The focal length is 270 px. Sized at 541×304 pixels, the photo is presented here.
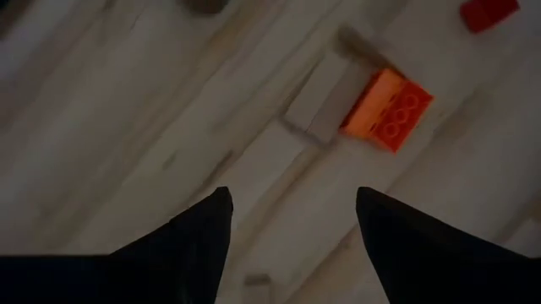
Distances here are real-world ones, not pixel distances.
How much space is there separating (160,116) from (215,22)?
0.10m

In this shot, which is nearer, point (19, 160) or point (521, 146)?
point (19, 160)

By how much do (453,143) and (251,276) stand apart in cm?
24.9

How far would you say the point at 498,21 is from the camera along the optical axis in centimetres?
25.0

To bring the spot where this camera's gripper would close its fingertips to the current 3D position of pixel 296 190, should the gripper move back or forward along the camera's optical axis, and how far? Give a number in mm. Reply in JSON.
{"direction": "forward", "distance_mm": 164}

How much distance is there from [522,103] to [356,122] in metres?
0.19

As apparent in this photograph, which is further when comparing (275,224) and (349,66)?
(275,224)

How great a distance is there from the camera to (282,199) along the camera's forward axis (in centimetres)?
27.4

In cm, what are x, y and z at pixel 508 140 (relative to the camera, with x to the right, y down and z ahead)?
(24.7, -1.5, 28.3)

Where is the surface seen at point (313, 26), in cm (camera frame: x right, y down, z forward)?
(3.9, -12.3, 26.2)

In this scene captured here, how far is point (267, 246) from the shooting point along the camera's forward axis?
0.908 ft

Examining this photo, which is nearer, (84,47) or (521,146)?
(84,47)

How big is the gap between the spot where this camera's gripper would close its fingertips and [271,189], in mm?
164

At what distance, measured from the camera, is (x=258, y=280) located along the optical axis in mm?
278

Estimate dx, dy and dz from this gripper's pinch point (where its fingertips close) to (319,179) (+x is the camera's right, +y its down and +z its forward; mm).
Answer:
(38, 6, 165)

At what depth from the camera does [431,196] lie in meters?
0.28

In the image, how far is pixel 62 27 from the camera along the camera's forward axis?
0.25 m

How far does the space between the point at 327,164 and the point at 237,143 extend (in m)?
0.09

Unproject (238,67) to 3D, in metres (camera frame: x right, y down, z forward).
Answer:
(-0.032, -0.083, 0.261)

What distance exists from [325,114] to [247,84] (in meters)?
0.08

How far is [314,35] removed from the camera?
0.26m

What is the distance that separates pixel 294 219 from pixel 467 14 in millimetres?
260

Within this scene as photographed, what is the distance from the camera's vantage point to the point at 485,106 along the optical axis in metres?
0.28

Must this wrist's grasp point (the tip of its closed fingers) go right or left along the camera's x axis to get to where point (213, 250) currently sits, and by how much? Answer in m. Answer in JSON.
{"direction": "left", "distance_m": 0.028}

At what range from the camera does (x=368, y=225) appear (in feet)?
0.31
